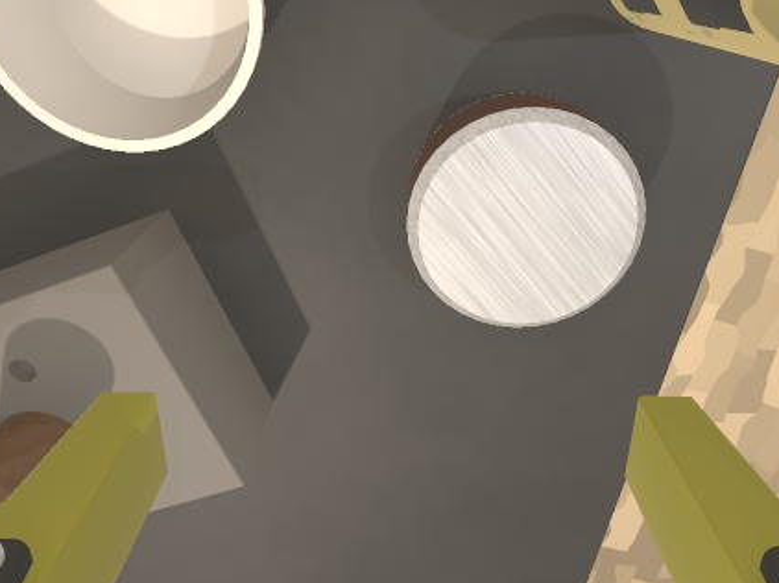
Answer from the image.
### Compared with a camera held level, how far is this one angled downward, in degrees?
62°.

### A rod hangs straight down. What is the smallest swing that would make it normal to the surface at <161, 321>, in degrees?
90°.

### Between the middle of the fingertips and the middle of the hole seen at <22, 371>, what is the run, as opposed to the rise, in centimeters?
16 centimetres.

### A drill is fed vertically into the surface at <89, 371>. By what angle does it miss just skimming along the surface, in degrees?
90°.

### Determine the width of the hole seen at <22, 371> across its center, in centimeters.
1 centimetre.

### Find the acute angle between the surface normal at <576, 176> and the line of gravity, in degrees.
0°.

